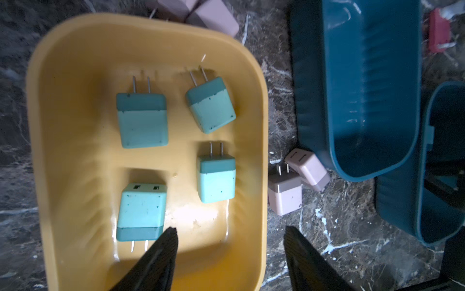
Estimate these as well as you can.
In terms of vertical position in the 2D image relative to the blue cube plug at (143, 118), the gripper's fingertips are further down.
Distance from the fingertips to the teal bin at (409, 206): 32.5 cm.
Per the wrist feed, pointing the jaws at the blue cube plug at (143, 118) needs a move up.
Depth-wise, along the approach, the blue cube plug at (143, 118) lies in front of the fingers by 8.0 cm.
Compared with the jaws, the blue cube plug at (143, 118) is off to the left.
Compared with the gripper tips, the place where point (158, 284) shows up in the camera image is lower.
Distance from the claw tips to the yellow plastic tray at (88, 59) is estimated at 16.4 cm.
